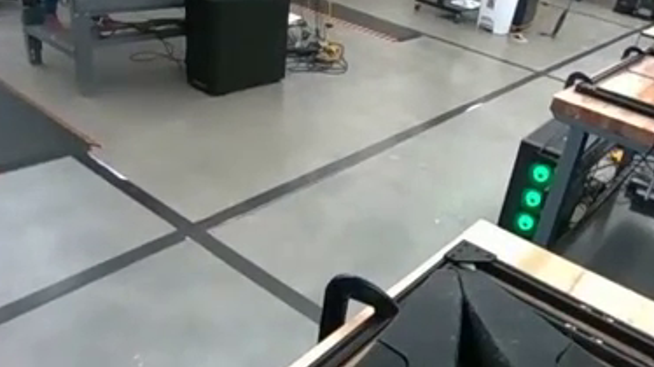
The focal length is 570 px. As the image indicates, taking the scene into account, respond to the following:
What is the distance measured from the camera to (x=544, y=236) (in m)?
1.991

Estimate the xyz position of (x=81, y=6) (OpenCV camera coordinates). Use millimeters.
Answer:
(-1334, -978, 3369)

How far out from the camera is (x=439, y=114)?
12.130ft

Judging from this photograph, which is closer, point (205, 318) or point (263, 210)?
point (205, 318)

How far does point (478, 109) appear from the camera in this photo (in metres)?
3.831

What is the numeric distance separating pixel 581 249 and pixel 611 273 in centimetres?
17.4

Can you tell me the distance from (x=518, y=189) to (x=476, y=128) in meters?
1.401

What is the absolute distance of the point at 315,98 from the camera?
3.724 meters

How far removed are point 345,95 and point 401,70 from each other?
77.1 cm

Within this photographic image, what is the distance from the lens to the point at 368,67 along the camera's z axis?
439.4 centimetres

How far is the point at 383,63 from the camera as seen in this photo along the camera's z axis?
451.4cm

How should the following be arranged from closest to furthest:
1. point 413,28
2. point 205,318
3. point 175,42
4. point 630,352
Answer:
point 630,352, point 205,318, point 175,42, point 413,28

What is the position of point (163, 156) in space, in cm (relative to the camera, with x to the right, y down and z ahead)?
(-77.6, -12.9, 289.3)

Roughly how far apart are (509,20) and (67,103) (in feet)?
13.140

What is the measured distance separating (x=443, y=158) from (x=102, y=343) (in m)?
1.970

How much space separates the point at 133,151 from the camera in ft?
9.591

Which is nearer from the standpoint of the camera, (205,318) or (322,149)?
(205,318)

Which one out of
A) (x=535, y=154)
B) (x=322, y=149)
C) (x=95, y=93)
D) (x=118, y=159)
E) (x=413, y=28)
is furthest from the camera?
(x=413, y=28)

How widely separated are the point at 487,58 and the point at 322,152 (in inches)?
99.45

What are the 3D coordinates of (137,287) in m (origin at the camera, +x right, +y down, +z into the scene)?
(-0.640, 0.359, 2.045)

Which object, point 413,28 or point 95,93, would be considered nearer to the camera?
point 95,93

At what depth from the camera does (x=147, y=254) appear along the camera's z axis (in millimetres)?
2216

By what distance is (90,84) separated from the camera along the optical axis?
352.7 cm
